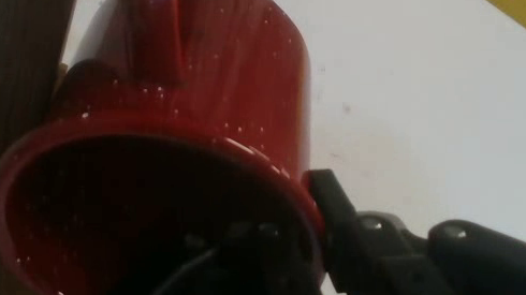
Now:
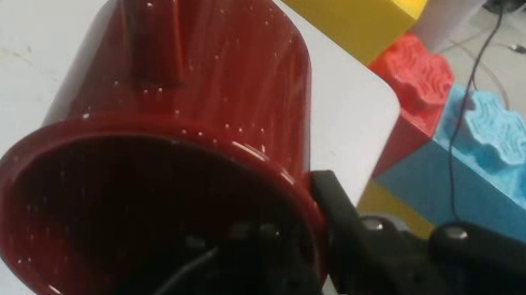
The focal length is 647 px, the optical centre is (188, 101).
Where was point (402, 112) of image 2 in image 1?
out of view
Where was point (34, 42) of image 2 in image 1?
hidden
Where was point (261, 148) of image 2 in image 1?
moved
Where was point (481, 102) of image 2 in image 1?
out of view
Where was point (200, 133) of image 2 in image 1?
moved
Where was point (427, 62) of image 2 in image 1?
out of view
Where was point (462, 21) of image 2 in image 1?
out of view
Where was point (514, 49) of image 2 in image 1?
out of view
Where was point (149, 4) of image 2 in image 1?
moved
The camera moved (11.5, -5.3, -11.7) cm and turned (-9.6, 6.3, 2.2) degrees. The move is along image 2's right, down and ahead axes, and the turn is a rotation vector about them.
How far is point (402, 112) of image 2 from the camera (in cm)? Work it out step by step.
Match in image 1: out of view, so can't triangulate
Estimated depth ≈ 99.3 cm
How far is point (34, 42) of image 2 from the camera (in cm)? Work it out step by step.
Match in image 1: hidden, so can't triangulate
Estimated depth ≈ 50.1 cm
